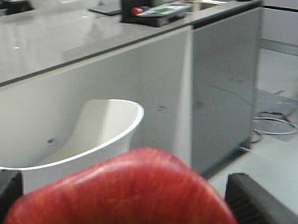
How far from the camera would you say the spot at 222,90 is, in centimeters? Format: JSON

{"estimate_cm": 209.9}

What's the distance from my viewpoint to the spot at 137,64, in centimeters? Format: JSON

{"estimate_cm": 196.3}

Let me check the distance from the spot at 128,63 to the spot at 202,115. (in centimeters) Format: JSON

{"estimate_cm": 46.4}

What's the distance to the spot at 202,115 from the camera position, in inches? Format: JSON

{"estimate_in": 79.7}

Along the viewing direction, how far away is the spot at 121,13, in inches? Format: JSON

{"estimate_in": 69.3}

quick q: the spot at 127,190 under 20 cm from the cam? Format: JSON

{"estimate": true}

